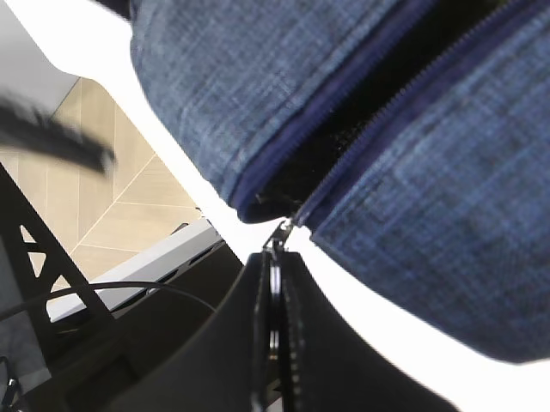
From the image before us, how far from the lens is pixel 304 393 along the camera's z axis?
5.9 cm

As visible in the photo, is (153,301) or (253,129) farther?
(153,301)

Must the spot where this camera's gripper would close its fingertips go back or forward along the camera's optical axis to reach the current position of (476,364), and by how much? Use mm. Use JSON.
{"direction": "forward", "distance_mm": 126}

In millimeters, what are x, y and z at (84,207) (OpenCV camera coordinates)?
(-678, 58, 1494)

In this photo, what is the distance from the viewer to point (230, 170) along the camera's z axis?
89 millimetres

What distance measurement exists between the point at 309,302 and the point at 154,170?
1330mm

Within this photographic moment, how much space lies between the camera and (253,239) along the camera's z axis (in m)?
0.300

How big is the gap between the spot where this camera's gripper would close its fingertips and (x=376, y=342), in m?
0.177

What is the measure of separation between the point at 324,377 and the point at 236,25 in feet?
0.225

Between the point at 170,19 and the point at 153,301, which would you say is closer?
the point at 170,19

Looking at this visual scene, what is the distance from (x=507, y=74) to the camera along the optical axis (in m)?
0.082

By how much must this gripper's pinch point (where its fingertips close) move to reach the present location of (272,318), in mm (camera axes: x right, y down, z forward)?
(0, 8, -12)

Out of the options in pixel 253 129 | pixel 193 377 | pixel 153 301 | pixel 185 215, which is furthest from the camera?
pixel 185 215

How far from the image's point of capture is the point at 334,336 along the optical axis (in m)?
0.076

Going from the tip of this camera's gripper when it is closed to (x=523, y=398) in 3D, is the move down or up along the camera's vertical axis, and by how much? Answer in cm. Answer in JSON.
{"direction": "down", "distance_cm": 9.1}

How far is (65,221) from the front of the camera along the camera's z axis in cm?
153.5

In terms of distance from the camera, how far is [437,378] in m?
0.255

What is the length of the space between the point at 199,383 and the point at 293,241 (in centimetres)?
23.1

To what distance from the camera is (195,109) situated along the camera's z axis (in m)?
0.094

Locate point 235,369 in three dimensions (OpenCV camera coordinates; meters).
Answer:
(-0.006, 0.028, 0.066)

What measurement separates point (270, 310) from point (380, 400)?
0.162ft

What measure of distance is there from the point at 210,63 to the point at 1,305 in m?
0.500

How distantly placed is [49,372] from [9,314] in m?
0.085

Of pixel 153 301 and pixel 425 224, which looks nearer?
pixel 425 224

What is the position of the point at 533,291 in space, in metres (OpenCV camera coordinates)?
(0.049, 0.019, 0.082)

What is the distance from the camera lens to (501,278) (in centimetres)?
8.5

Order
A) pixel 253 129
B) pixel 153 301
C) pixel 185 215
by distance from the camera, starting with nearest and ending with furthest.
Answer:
pixel 253 129
pixel 153 301
pixel 185 215
